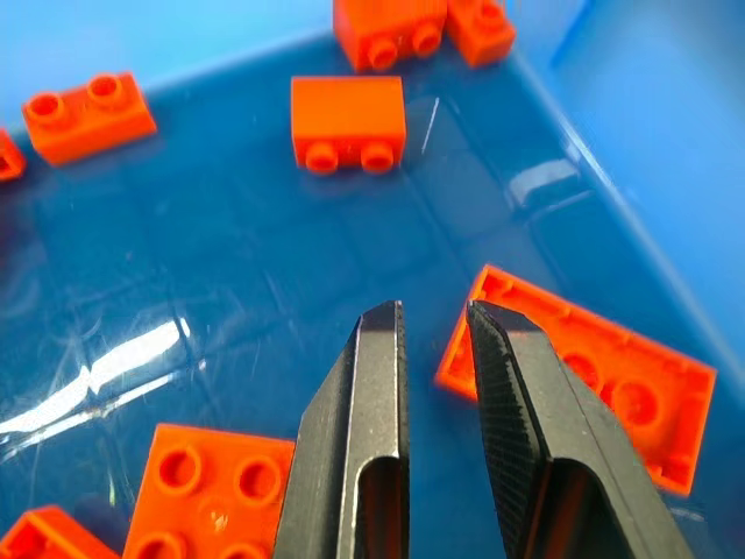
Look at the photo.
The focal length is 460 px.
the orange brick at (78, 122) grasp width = 1.9 cm
